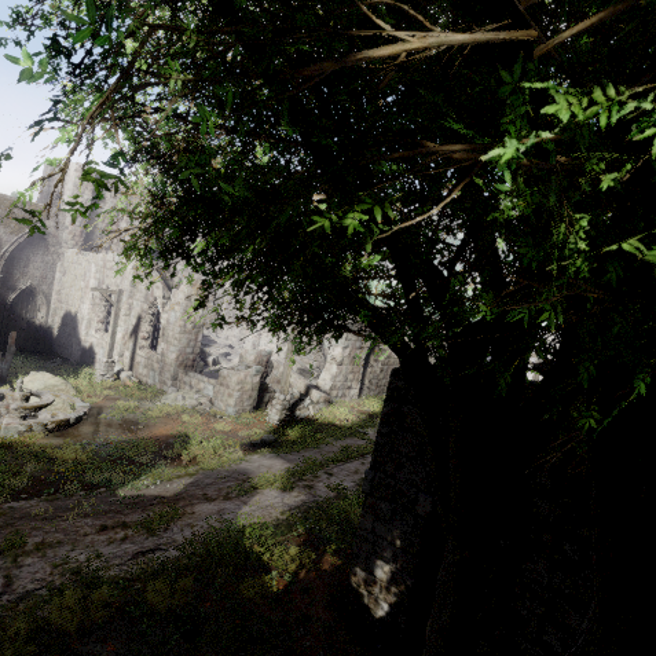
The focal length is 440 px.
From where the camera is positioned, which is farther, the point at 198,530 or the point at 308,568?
the point at 198,530

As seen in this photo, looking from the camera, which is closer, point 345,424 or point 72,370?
point 345,424

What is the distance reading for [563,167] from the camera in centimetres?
100

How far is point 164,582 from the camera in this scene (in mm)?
8202

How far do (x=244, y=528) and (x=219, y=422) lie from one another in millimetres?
7388

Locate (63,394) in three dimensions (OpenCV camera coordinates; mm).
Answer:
(-10022, 2508, 17226)

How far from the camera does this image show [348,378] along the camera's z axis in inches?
1011

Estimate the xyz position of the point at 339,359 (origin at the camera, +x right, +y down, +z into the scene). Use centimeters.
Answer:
(66, 176, 2458)

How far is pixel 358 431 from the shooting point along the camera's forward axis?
1951 cm

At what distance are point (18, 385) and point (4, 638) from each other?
35.0 ft

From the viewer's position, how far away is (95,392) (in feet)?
66.6

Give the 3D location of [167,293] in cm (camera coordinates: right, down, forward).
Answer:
(-865, -187, 2413)

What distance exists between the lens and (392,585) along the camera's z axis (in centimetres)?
765

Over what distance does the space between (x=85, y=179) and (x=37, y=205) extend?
3431 cm

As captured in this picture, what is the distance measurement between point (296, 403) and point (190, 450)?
26.7ft

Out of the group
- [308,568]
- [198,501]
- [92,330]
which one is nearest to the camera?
[308,568]

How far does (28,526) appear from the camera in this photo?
9299 millimetres

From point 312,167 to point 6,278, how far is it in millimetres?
34405

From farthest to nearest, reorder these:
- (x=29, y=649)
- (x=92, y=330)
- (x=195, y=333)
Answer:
(x=92, y=330) > (x=195, y=333) > (x=29, y=649)

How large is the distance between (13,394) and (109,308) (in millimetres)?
13678

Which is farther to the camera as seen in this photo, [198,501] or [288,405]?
[288,405]

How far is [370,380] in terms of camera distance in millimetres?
28180

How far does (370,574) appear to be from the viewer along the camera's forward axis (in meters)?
7.96
